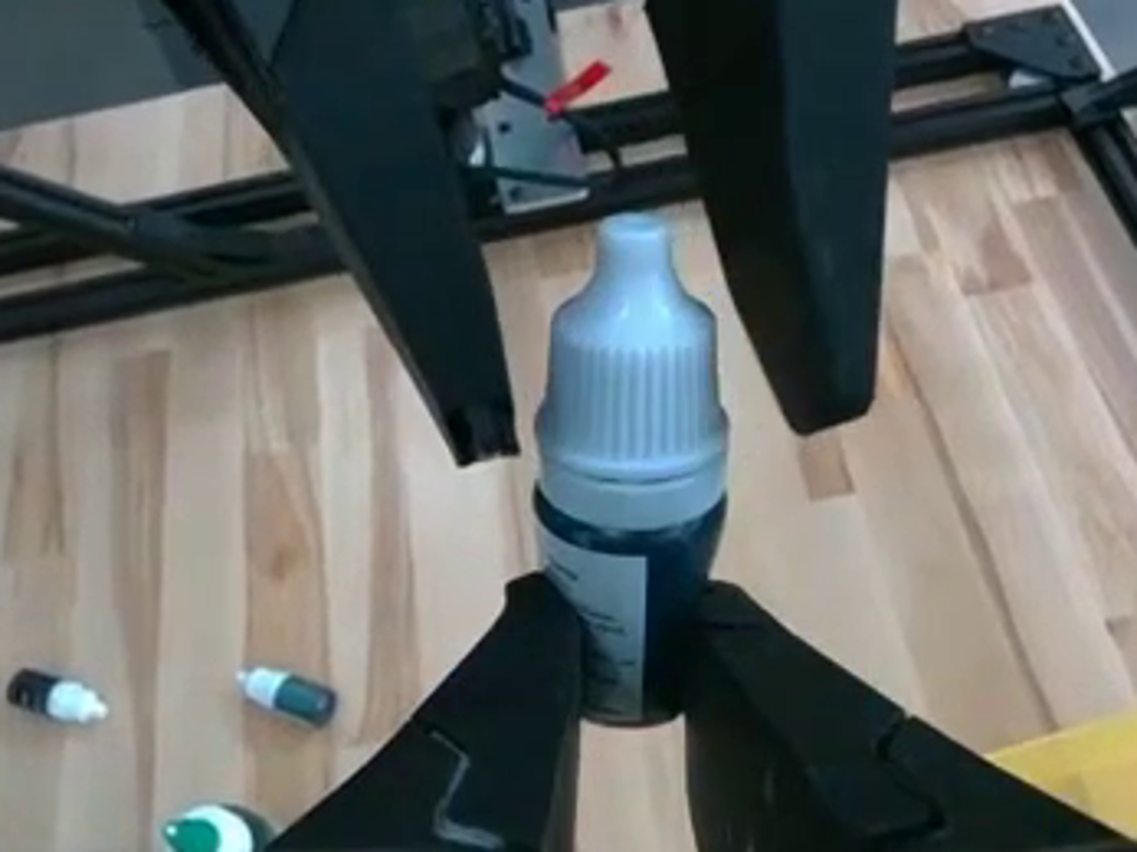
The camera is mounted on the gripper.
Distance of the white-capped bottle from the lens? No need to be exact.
0.09 metres.
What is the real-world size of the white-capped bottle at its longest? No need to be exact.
0.05 metres.
